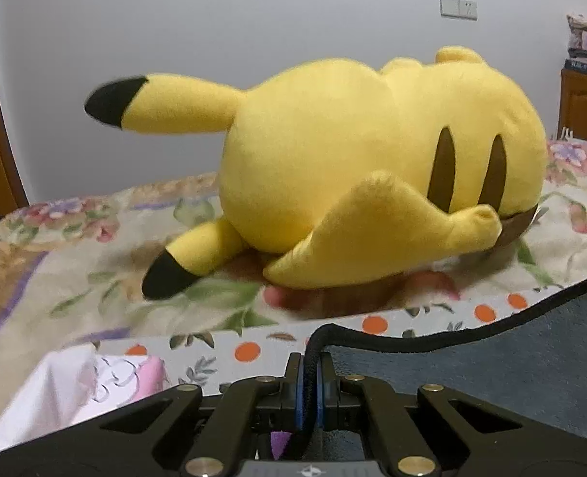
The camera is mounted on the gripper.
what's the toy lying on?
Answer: on the floral fabric
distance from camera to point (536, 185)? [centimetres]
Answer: 34.2 centimeters
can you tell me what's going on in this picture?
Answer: a big yellow plush with black-tipped ears is lying face down on flowery fabric, with a dark grey cloth-like item with a black edge and a black gripper in front of it.
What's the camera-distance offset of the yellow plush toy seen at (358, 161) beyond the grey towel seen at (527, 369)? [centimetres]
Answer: 14.1 centimeters
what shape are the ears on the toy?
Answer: they're long and taper toward the tips.
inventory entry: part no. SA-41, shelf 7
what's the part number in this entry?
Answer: SA-41
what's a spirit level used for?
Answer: it's for checking whether a surface is level or plumb.
